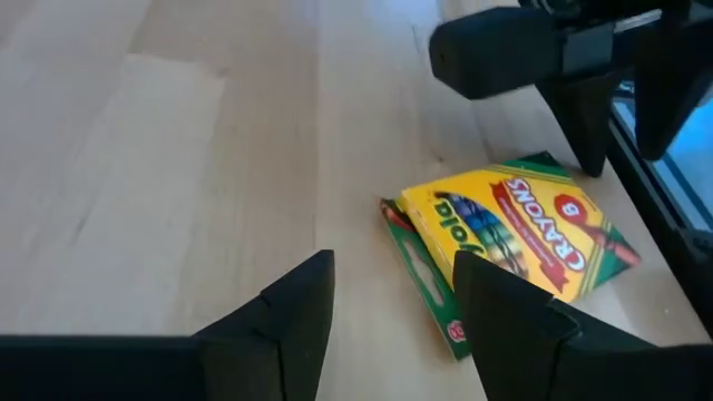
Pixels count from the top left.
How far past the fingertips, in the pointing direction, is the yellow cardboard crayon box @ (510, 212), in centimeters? 5.7 centimeters
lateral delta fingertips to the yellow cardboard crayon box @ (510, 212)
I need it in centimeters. 5.9 centimeters right
